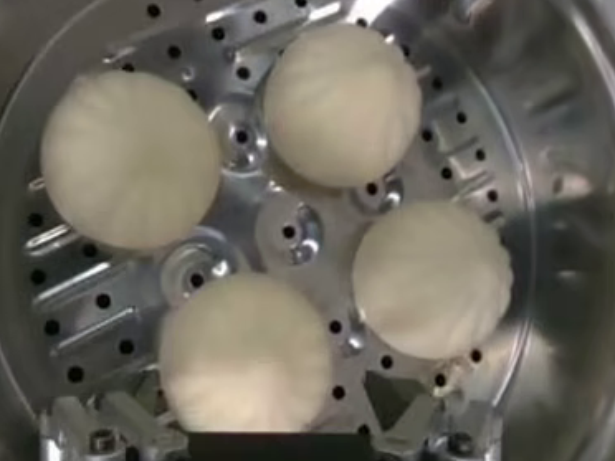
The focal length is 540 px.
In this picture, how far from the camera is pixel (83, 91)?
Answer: around 20.5 cm
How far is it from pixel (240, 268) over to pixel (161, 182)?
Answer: around 6.5 cm
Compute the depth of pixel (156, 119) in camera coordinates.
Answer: around 20.6 cm
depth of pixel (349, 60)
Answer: around 23.9 cm
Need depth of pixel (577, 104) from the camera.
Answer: around 26.5 cm
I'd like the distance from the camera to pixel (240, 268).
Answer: around 25.2 cm
